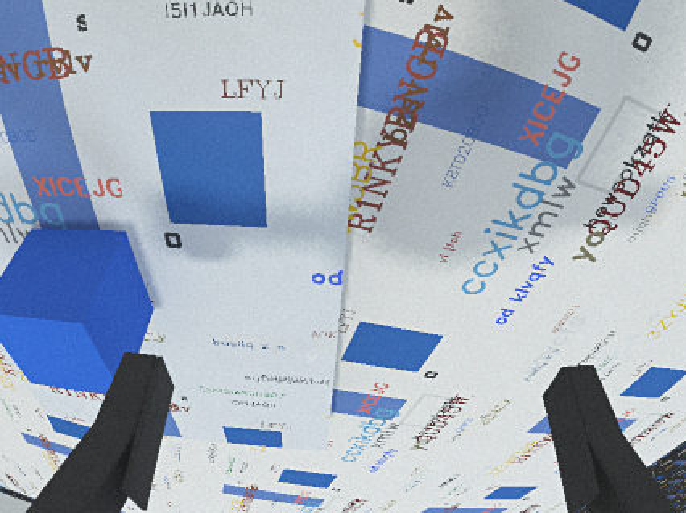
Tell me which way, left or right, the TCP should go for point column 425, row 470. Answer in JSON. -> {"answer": "right"}
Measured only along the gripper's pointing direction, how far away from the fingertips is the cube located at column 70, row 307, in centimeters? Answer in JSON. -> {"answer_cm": 1.1}
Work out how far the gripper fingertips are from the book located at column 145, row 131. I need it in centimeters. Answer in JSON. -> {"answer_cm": 8.1}
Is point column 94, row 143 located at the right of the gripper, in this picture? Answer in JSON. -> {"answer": false}
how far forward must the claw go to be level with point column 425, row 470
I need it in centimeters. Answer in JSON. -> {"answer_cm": 6.0}
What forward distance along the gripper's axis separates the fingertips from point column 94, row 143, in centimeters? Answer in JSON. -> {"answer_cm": 4.2}
